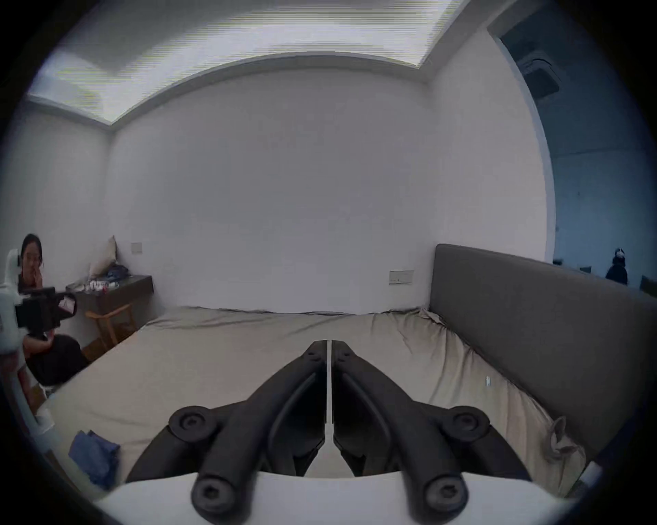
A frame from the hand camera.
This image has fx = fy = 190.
From the viewpoint of this shot, is pixel (276, 124) under 0.67 meters away?
no
Give an estimate of the distance between pixel (276, 124) and pixel (363, 129).
~0.589 meters
What's the as-the-crow-flies distance from pixel (177, 166) to pixel (289, 130)?
That's roughly 0.899 meters.
